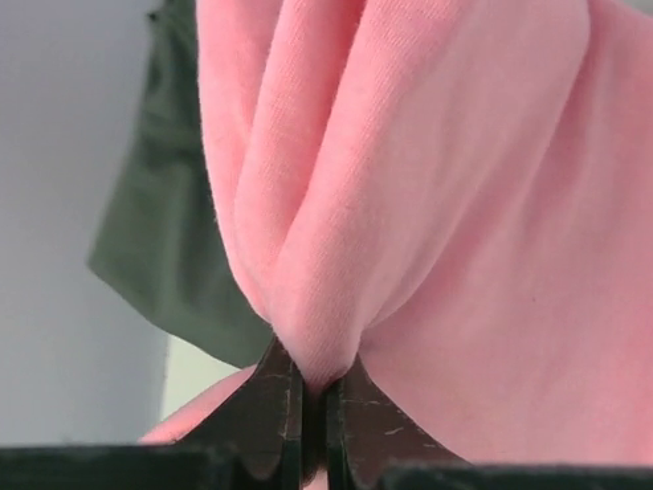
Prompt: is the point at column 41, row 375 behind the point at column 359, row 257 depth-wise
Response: Yep

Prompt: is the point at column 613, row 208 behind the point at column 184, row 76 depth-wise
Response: Nope

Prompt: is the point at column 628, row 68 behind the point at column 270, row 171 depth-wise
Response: Yep

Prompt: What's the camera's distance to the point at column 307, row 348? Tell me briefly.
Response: Looking through the camera, the point at column 307, row 348 is about 4.2 inches away.

